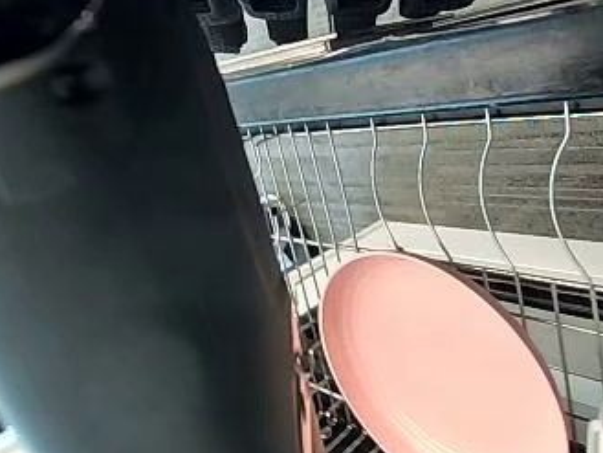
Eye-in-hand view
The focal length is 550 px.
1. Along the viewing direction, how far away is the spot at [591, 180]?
Roughly 0.772 m from the viewpoint.
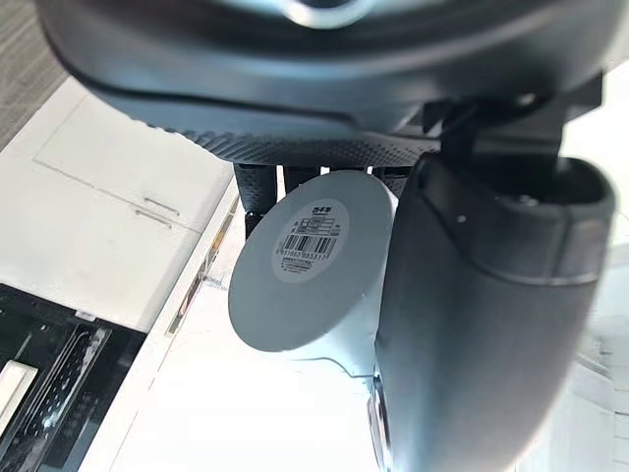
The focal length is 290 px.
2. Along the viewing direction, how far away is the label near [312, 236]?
Roughly 0.102 m from the viewpoint.
